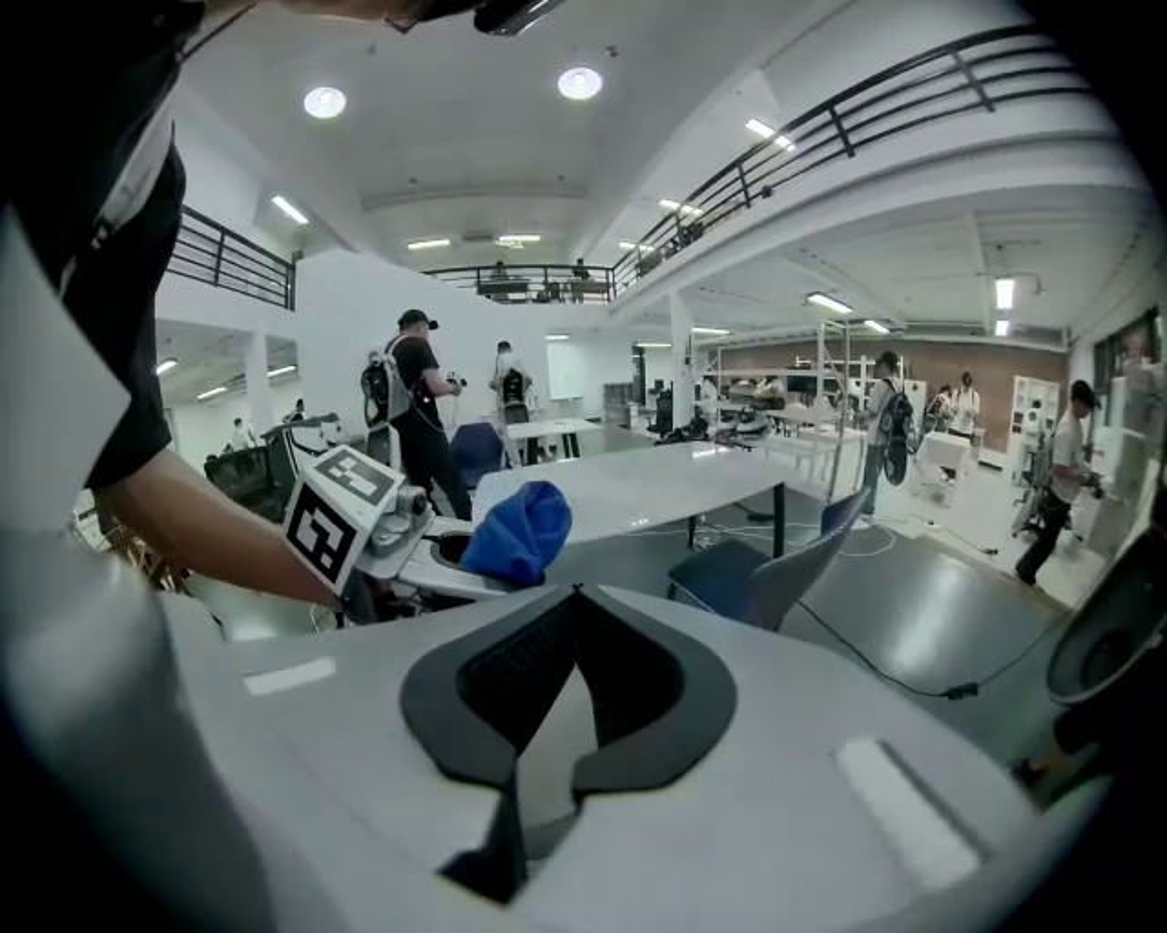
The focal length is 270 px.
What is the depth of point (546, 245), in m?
4.656
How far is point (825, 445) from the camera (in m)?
2.269
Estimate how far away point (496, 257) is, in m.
4.461
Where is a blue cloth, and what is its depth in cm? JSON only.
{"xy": [520, 536], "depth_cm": 18.9}
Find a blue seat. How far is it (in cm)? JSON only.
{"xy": [732, 578], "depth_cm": 79.8}
